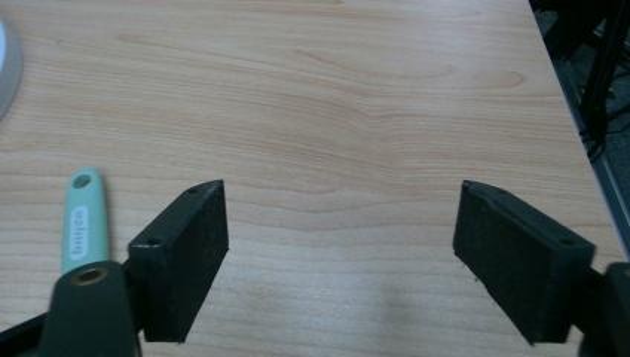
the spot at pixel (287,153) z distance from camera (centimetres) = 16.2
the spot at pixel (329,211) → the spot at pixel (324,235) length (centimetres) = 1.2
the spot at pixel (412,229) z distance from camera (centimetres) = 14.3
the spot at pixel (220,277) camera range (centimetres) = 13.1
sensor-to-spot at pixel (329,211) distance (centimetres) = 14.7
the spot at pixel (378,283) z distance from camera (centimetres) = 13.1
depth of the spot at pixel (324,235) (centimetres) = 14.1
